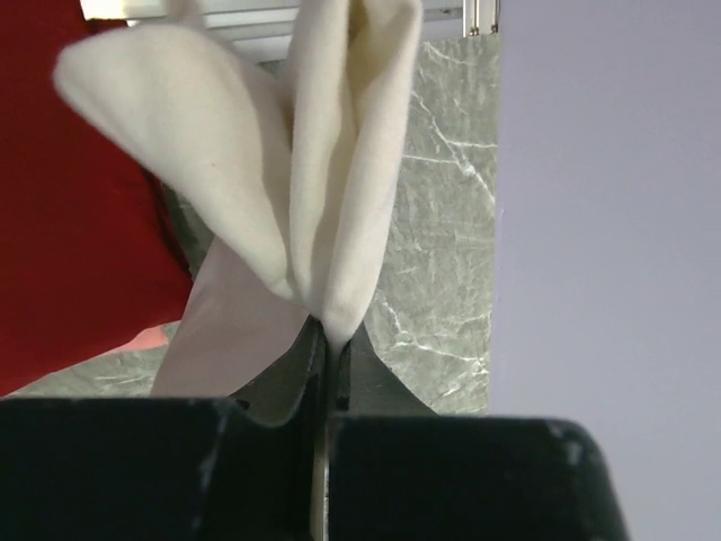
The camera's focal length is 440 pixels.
pixel (526, 228) camera depth: 51.4 cm.
which nearer pixel (99, 179) vs pixel (238, 46): Pixel (99, 179).
pixel (718, 233) z-depth: 35.0 cm.
